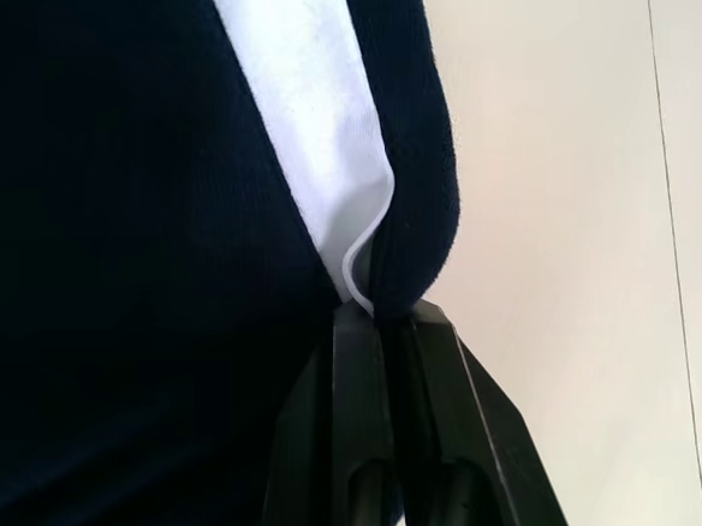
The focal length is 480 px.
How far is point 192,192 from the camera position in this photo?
7.9 centimetres

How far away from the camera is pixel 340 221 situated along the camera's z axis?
3.43 inches

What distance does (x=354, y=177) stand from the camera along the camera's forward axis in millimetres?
86

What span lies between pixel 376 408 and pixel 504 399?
0.019m

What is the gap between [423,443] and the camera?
0.061 meters

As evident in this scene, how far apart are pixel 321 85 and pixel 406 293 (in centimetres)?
3.9

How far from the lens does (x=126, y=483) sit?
0.083 metres

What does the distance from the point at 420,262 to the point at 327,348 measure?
0.023 metres

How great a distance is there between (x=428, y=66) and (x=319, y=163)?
1.03 inches

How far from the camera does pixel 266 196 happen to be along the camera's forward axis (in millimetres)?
82

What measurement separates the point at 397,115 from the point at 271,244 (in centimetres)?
3.2

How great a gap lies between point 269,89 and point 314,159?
0.014 meters

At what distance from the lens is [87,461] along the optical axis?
3.17 inches

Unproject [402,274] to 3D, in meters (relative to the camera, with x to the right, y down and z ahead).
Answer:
(0.009, 0.002, 0.081)

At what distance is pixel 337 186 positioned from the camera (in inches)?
3.40

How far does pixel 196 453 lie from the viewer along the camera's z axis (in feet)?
0.280

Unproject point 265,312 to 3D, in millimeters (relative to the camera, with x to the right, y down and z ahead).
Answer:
(-16, 9, 87)

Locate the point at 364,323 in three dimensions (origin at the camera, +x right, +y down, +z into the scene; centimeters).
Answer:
(0.2, 1.0, 7.7)
